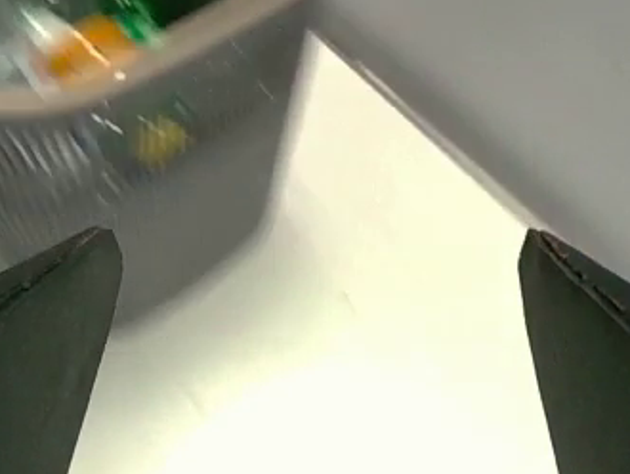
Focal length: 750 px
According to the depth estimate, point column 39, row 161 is 34.9 centimeters from the camera.
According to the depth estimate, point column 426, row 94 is 69.2 centimeters from the camera.
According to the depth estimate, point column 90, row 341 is 14.1 centimeters from the camera.
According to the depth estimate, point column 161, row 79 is 33.8 centimeters from the camera.
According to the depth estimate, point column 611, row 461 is 10.2 centimeters from the camera.
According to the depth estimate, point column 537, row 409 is 56.8 centimeters from the camera.
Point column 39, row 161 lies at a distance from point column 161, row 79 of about 6.9 centimeters.
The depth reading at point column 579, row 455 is 11.6 centimeters.
